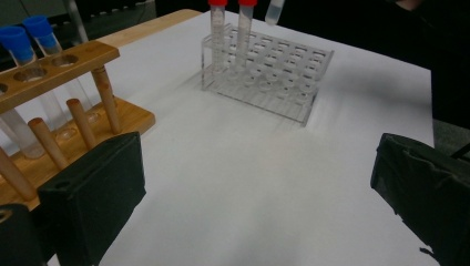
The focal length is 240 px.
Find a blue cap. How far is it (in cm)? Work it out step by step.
Pixel: (14, 41)
Edge pixels: (16, 27), (16, 57)
Apparent size = 57 − 27 = 30 px
True size ≈ 2.1 cm
Distance = focal length × true size / apparent size = 240 × 2.1 / 30 = 16.8 cm
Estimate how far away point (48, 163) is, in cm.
21.9
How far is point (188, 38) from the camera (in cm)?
47.8
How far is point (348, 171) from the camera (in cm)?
26.1
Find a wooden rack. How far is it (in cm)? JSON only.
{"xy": [90, 54], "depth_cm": 22.6}
